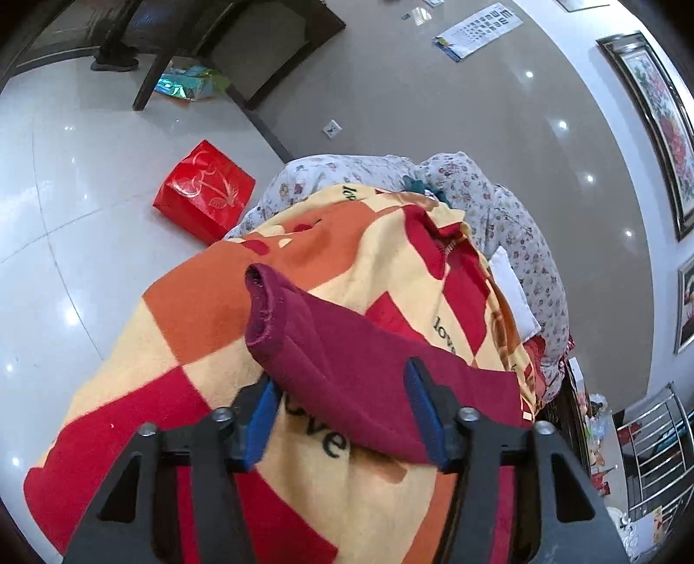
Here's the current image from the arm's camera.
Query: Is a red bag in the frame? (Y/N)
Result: Y
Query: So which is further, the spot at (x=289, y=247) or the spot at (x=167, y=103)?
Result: The spot at (x=167, y=103)
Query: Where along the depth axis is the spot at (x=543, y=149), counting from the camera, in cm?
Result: 87.7 cm
